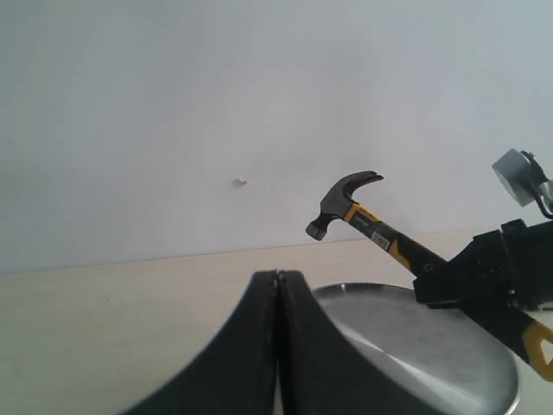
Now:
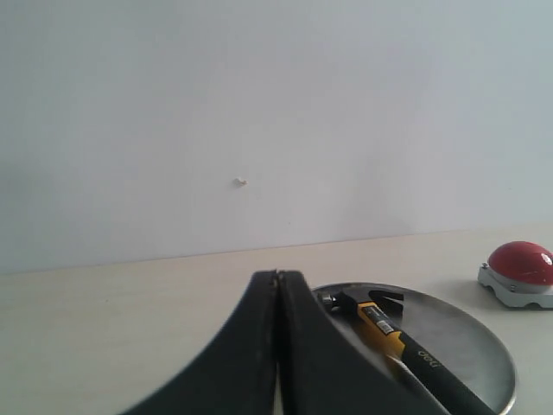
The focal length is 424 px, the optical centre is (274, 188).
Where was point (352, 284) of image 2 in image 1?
[351, 285]
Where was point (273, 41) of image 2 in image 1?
[275, 40]
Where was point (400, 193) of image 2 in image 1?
[403, 193]
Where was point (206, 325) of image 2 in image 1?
[206, 325]
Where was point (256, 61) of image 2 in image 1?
[258, 60]
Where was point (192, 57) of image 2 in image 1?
[194, 55]
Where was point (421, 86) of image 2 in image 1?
[424, 86]
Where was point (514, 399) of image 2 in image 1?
[517, 400]
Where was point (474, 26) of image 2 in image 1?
[479, 25]
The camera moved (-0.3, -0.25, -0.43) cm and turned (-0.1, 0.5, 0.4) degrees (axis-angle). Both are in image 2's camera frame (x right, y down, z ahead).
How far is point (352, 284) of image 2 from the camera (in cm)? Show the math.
Match in image 1: (351, 285)
Lens distortion: small
Corrected for the turn = (351, 285) rotated by (0.1, -0.5, -0.4) degrees = (348, 284)
Disparity in x = 348 - 352 = -4 px, too small to triangulate
Depth ≈ 58.4 cm
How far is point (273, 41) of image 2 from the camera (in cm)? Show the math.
Match in image 1: (275, 40)
Lens distortion: small
Corrected for the turn = (275, 40) rotated by (0.1, -0.5, -0.4) degrees = (270, 39)
Disparity in x = 270 - 273 = -3 px, too small to triangulate
Depth ≈ 62.6 cm
